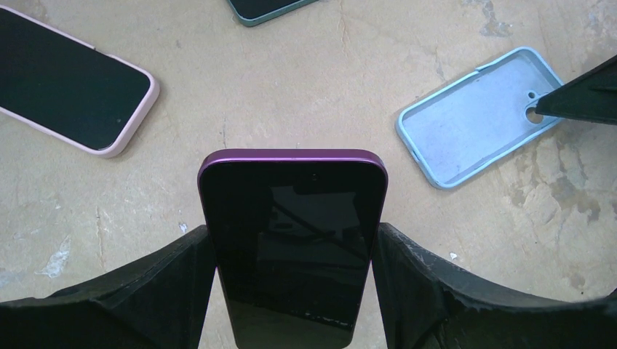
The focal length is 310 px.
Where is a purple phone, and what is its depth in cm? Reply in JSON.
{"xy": [292, 240], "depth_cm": 13.1}
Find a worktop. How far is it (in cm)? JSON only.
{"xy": [305, 87], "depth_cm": 26.8}
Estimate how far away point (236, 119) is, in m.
0.255
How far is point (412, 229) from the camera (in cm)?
25.0
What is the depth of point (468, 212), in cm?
25.8
